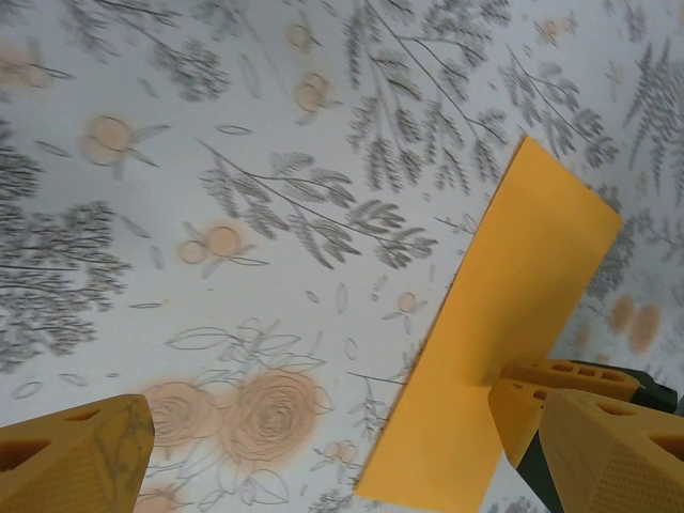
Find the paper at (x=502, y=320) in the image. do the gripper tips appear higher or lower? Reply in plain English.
The gripper tips are lower in the image.

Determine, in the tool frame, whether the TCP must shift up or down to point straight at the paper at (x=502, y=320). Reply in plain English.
Go down.

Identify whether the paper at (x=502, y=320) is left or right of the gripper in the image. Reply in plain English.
My answer: right.

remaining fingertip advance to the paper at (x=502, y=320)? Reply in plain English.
Something like 12.5 centimetres.

